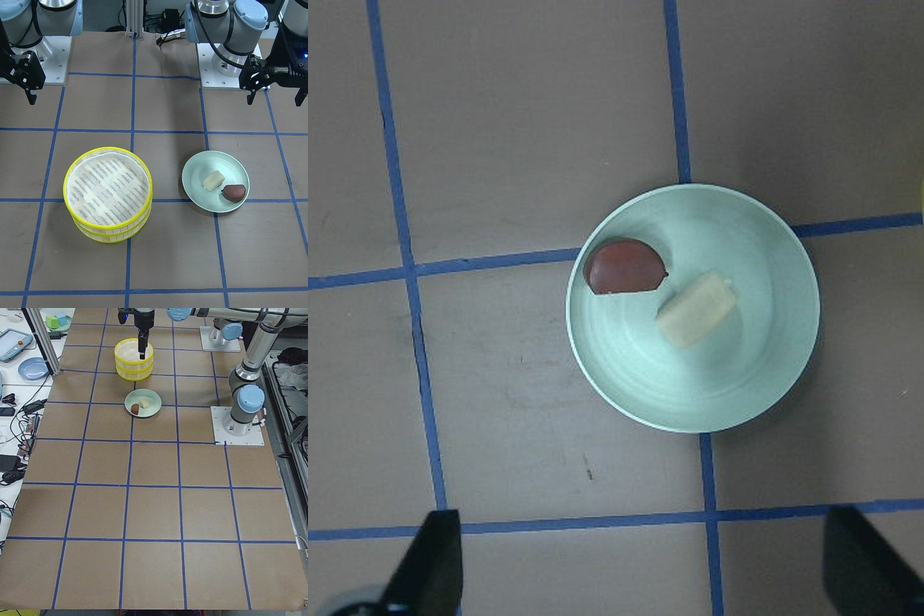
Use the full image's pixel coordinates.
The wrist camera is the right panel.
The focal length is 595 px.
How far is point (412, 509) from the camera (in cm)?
54.4
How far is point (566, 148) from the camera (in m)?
0.488
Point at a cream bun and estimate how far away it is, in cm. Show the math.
Position in the image: (697, 309)
Edges: (665, 338), (729, 282)
Size in the image = sqrt((729 - 665)^2 + (338 - 282)^2) = 85 px
True size ≈ 6.8 cm
Depth = focal length * true size / size in the image = 595 * 6.8 / 85 = 47.6 cm
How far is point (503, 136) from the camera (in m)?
0.492
